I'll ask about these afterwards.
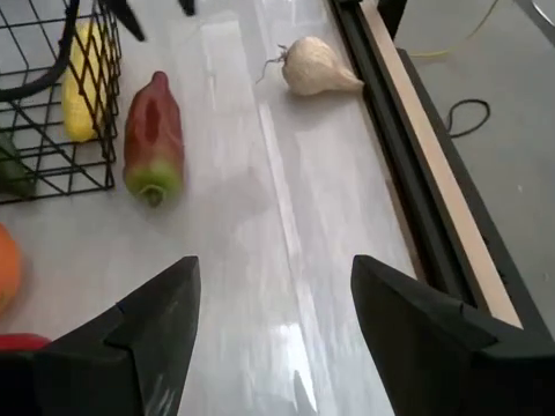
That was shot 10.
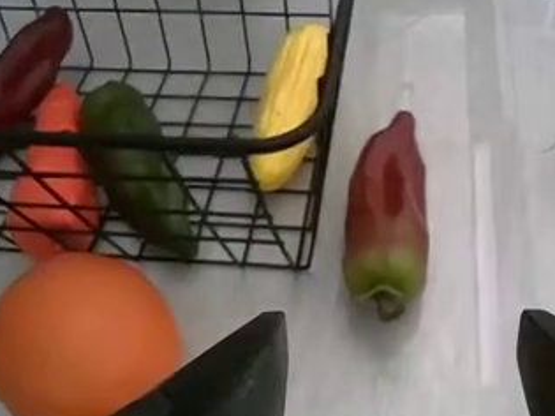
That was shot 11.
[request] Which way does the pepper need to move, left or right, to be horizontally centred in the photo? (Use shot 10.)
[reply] Right.
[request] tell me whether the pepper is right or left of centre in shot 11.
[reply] Right.
